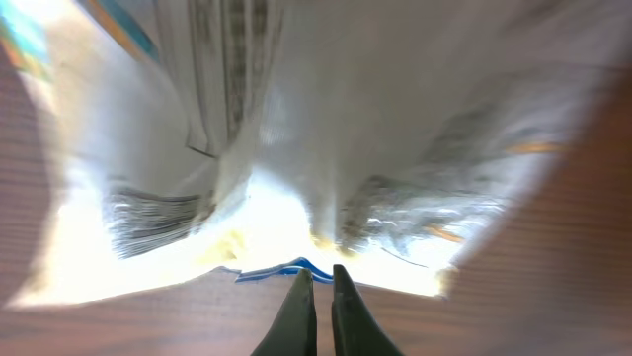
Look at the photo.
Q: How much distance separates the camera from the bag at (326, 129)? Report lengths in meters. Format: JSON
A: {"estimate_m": 0.102}
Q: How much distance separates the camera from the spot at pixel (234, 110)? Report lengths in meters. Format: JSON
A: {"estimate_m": 0.097}
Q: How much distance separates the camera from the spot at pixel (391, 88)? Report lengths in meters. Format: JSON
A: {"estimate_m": 0.093}
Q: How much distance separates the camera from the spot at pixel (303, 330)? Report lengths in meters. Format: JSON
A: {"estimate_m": 0.062}
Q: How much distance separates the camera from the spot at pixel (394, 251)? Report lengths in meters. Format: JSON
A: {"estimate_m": 0.130}
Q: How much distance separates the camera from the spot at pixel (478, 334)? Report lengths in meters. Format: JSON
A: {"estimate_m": 0.179}
